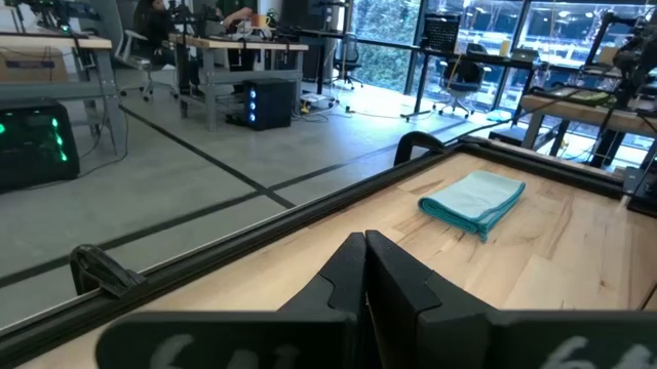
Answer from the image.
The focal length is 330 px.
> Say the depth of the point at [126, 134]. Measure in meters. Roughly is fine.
about 2.95 meters
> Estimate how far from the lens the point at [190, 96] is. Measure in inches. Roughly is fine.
about 137 inches
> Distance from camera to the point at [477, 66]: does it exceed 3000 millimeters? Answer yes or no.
yes
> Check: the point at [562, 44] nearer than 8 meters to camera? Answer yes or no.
yes
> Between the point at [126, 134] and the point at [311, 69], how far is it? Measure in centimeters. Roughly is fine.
about 274 centimeters
